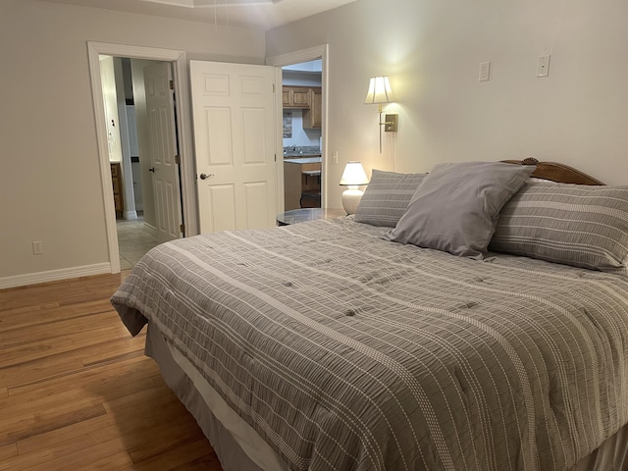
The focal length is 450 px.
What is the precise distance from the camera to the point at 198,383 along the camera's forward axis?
5.94ft

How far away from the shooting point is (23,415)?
220 cm

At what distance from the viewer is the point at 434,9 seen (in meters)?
3.03

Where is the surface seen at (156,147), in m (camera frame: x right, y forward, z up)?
(-1.80, 5.11, 1.00)

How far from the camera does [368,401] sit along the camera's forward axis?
3.37ft

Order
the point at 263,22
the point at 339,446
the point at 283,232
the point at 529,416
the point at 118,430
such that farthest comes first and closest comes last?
the point at 263,22, the point at 283,232, the point at 118,430, the point at 529,416, the point at 339,446

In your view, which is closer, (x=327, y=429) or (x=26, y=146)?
(x=327, y=429)

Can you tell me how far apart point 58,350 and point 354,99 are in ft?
9.46

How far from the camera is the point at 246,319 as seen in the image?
1458 millimetres

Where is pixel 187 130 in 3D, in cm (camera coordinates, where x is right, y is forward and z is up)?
(-131, 464, 108)

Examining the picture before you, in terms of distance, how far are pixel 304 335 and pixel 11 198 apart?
3.72m

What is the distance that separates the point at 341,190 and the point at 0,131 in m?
2.94

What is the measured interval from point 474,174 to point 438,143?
0.95 metres

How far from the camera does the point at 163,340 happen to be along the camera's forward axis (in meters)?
2.24

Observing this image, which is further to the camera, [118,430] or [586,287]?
[118,430]

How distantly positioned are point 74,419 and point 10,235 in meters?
2.47

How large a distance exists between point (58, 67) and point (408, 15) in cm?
298

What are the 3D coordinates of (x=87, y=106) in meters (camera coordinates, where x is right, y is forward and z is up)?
(-2.06, 4.07, 1.17)

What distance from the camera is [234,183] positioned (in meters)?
4.76

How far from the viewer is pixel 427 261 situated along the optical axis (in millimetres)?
1997

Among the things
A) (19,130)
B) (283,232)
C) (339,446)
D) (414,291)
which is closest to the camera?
(339,446)

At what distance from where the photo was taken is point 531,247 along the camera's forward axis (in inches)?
80.0

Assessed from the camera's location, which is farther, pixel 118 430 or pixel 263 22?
pixel 263 22
